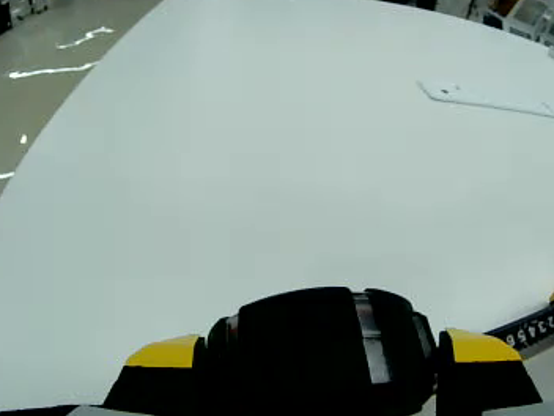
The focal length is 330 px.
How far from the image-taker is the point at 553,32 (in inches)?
82.98

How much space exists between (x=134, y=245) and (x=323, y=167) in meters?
0.156

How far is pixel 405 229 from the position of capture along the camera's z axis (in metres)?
0.225

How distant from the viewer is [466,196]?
251 millimetres

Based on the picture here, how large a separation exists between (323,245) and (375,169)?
3.64 inches

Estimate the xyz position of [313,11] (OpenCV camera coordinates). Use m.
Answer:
(0.064, -0.402, 0.603)

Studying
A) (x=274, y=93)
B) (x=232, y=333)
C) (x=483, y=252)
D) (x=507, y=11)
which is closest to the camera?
(x=232, y=333)

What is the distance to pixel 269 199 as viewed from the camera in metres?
0.241

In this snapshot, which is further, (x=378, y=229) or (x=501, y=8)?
(x=501, y=8)

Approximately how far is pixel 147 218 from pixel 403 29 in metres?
0.624

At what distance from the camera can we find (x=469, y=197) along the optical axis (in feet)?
0.822

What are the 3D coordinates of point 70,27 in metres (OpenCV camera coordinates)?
(-2.422, -1.860, 2.810)

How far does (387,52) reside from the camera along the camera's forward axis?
469mm

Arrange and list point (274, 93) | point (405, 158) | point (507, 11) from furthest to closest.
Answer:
point (507, 11), point (274, 93), point (405, 158)

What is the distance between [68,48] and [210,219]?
326.7 centimetres

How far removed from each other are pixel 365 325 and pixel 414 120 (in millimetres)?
298

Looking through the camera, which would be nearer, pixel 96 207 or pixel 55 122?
pixel 96 207

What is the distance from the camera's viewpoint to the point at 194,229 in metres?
0.219

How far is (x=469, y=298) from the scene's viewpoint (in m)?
0.186

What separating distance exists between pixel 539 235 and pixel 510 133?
17.5 cm

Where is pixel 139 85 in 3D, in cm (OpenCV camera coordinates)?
(-16.6, -13.5, 35.0)

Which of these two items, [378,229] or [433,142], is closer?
[378,229]

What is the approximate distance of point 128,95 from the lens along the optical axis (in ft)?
1.098
